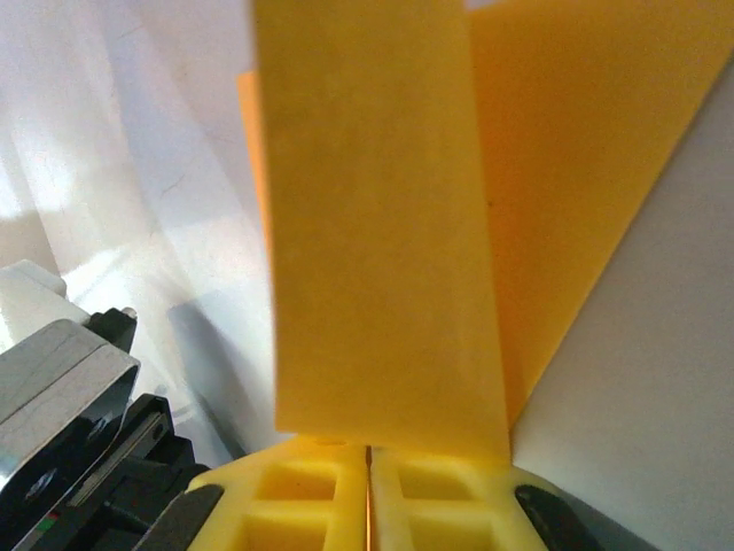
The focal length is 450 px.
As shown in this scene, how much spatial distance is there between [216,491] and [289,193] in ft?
0.142

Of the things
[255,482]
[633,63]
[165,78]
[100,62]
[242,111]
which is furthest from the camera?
[100,62]

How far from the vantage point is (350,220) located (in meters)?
0.063

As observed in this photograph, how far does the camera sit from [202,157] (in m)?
0.119

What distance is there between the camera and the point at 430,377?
0.067m

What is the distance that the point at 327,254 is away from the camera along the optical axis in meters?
0.065

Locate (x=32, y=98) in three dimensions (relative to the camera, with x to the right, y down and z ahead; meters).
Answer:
(-0.223, -0.119, 0.299)

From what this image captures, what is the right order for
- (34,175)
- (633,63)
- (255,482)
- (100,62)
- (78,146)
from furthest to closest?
(34,175)
(78,146)
(100,62)
(255,482)
(633,63)

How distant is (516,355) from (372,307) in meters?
0.021

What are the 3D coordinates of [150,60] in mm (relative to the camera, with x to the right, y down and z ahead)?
(-60, -60, 126)

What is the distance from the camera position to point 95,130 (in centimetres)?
19.7

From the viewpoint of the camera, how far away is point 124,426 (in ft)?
0.541

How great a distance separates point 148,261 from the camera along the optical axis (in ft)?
0.646

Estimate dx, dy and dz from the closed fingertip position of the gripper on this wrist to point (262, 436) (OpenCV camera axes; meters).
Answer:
(-0.036, 0.021, 0.060)

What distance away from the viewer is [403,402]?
7.0 centimetres

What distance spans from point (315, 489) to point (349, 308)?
0.031 m

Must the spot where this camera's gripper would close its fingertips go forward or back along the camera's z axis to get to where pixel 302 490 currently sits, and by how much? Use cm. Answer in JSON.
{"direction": "back", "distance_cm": 2.1}

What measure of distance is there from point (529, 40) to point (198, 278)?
13.0cm

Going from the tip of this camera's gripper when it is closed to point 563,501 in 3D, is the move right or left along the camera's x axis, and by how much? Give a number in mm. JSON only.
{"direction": "right", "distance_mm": 25}

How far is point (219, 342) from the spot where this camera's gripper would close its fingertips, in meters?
0.082

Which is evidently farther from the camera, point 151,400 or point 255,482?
point 151,400

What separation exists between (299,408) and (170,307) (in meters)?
0.139

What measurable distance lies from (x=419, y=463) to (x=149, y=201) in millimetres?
143

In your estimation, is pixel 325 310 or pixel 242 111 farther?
pixel 242 111

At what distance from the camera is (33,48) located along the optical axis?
246 millimetres

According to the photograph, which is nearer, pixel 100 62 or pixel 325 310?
pixel 325 310

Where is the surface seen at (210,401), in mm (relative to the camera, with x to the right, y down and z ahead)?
(-65, 53, 190)
